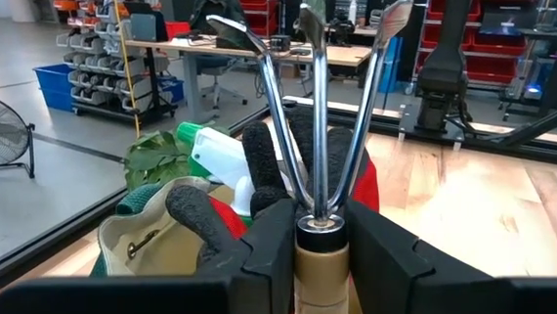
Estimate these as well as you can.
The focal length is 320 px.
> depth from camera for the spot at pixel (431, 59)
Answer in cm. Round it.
Looks like 58 centimeters.
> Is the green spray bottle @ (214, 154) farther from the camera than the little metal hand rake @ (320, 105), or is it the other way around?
The green spray bottle, it's more distant.
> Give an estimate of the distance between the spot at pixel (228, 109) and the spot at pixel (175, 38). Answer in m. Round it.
About 1.01 meters, straight-line.
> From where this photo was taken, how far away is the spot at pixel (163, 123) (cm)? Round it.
The depth is 301 centimeters.
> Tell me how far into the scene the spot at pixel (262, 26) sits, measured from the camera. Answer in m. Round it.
It's about 4.72 meters away.
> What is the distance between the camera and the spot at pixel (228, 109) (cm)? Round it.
Maybe 336 centimeters.
